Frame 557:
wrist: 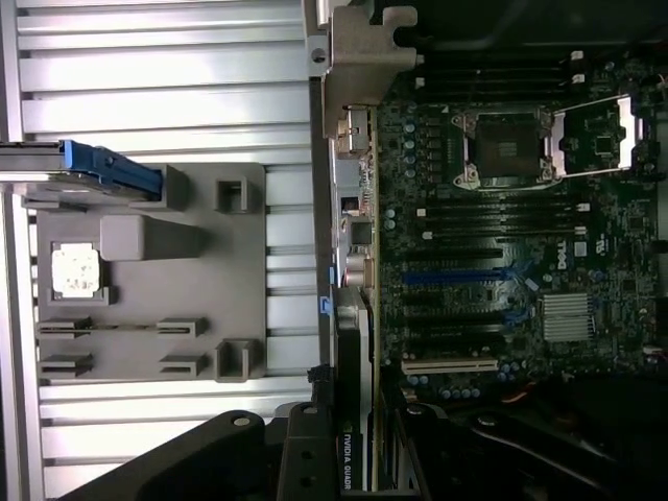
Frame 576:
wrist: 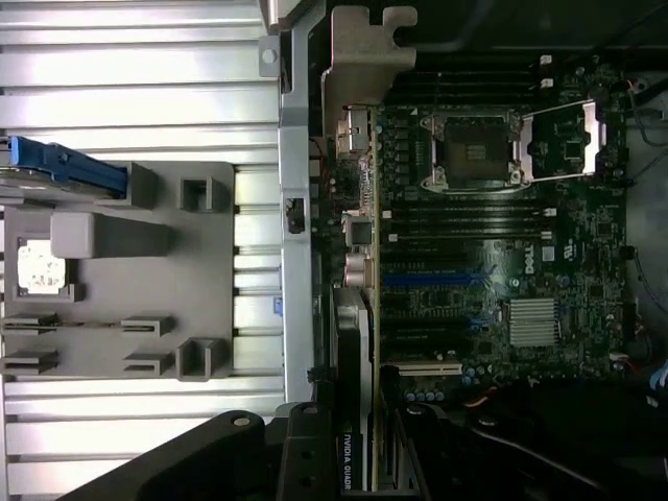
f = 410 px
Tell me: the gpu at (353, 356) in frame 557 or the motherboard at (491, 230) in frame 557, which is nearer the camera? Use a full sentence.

Looking at the gpu at (353, 356) in frame 557 and the motherboard at (491, 230) in frame 557, the camera sits closer to the gpu.

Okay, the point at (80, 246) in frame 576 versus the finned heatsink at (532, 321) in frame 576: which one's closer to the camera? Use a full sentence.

Weighing the point at (80, 246) in frame 576 against the finned heatsink at (532, 321) in frame 576 for camera distance, the nearer is the point at (80, 246) in frame 576.

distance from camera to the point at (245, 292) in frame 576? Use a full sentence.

The distance from the camera to the point at (245, 292) in frame 576 is 40 cm.

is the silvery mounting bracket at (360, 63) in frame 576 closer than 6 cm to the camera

No

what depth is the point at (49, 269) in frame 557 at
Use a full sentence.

Looking through the camera, the point at (49, 269) in frame 557 is about 39 cm away.

